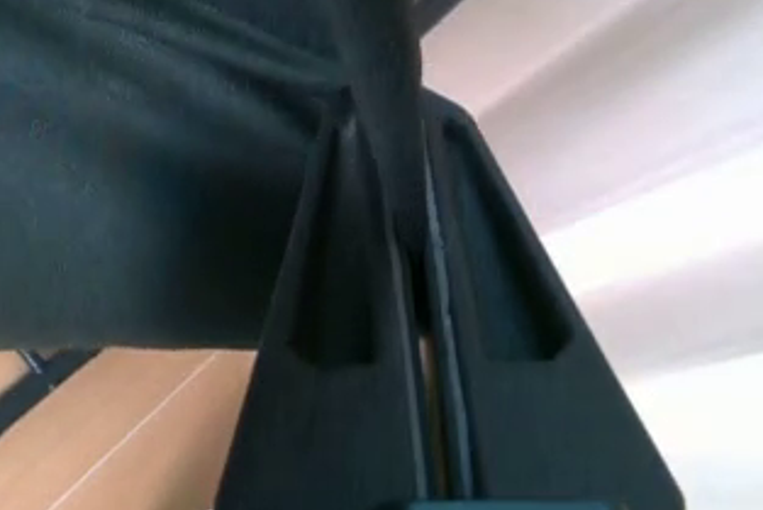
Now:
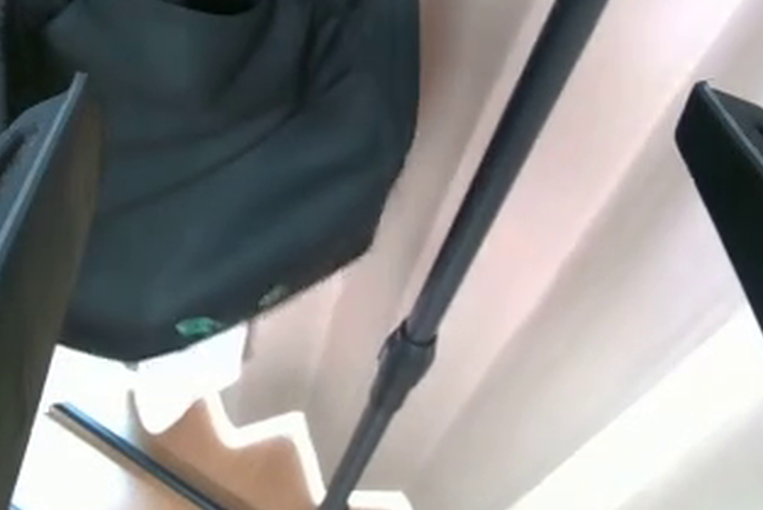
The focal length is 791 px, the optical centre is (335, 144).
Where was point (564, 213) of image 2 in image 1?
[549, 17]
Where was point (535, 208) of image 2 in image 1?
[520, 2]
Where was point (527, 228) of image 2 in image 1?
[502, 22]
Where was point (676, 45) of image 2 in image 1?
out of view
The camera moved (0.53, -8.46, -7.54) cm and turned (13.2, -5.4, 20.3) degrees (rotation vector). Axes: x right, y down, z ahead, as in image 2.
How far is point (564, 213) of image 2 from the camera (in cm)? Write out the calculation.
Match in image 1: (549, 17)
Lens distortion: small
With the camera's turn undone = (549, 17) rotated by (-13.2, 5.4, -20.3) degrees = (598, 116)
Disparity in y = 116 - 213 = -97 px
Pixels from centre = 116 - 144 = -28 px
Depth = (focal length * move down - pixels from centre * move ahead) / disparity = (791 * (-8.46) - (-28) * (-7.54)) / (-97) = (-6691.86 - 211.12) / (-97) = -6902.98 / (-97) = 71.2 cm
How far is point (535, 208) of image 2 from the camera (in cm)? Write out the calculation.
Match in image 1: (520, 2)
Lens distortion: small
With the camera's turn undone = (520, 2) rotated by (-13.2, 5.4, -20.3) degrees = (564, 113)
Disparity in y = 113 - 208 = -95 px
Pixels from centre = 113 - 144 = -31 px
Depth = (focal length * move down - pixels from centre * move ahead) / disparity = (791 * (-8.46) - (-31) * (-7.54)) / (-95) = (-6691.86 - 233.74) / (-95) = -6925.6 / (-95) = 72.9 cm
